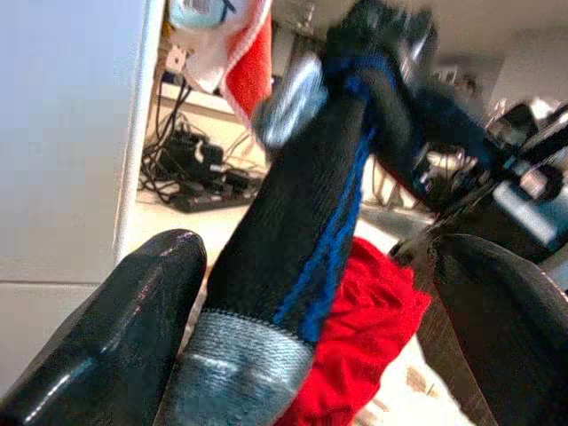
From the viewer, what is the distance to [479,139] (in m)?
0.140

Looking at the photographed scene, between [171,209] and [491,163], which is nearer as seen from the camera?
[491,163]

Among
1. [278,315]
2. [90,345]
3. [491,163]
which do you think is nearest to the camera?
[90,345]

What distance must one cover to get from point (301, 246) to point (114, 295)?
4.4cm

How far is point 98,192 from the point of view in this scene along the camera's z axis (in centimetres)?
25.2

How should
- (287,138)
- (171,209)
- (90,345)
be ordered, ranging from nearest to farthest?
(90,345)
(287,138)
(171,209)

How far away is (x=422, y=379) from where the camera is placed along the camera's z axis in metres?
0.393

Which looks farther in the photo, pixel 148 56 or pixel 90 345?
pixel 148 56

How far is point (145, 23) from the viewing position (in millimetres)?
218

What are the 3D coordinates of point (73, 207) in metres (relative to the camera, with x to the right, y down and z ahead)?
(-0.152, -0.004, 0.256)

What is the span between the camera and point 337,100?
124mm

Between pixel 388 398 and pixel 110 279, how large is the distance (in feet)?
1.189

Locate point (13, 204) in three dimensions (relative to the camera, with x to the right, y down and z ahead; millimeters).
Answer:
(-188, -6, 248)

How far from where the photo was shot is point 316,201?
9.7 cm

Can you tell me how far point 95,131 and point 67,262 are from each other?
0.346 feet

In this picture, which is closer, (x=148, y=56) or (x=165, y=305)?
(x=165, y=305)

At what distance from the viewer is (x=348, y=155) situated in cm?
10.8

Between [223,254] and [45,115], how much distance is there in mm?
211

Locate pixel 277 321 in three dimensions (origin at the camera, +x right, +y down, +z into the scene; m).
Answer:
(-0.002, 0.025, 0.082)

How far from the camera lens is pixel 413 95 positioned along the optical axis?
0.140 m

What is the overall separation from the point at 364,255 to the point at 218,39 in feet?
0.952

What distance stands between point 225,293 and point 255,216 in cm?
2.2

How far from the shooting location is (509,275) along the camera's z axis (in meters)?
0.073
